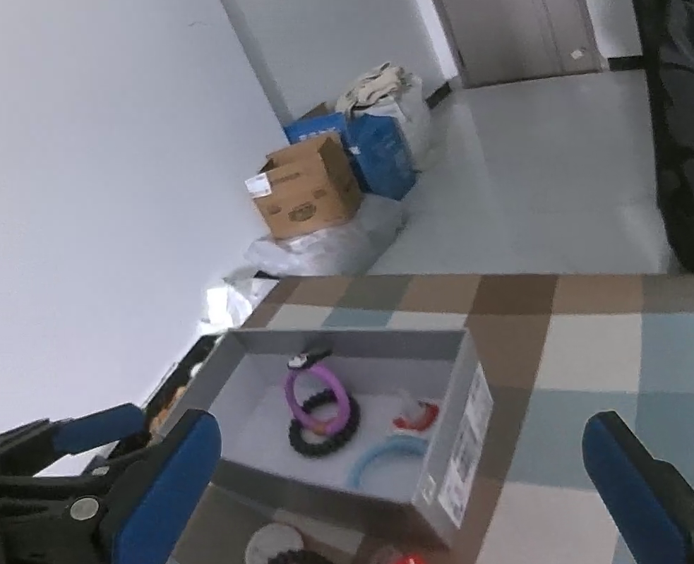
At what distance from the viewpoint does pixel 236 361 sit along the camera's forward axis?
309 millimetres

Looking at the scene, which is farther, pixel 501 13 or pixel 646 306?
pixel 501 13

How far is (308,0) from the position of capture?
1455 mm

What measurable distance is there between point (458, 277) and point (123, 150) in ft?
3.21

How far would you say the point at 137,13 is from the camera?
36.58 inches

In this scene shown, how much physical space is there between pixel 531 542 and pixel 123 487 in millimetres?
176

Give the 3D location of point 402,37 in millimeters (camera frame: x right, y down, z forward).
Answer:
(247, -1251, 1968)

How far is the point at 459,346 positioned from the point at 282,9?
157.4cm

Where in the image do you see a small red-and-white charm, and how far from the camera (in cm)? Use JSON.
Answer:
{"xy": [417, 413], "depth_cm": 25.1}

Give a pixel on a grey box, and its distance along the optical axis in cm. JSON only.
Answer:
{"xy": [467, 426], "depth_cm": 19.9}

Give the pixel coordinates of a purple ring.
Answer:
[320,399]

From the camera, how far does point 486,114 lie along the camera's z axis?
6.086 feet

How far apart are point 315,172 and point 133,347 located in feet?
2.18

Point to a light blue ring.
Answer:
(385,461)

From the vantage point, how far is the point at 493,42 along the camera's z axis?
207.0 centimetres

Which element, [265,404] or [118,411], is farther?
[265,404]

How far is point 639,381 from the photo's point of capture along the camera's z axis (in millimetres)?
197

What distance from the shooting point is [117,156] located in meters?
0.96

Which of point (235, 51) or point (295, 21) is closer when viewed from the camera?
point (235, 51)

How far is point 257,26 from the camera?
1.29m

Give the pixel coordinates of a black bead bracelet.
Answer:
(325,446)

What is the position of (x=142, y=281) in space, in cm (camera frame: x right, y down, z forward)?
(-53.4, -0.3, 104.5)
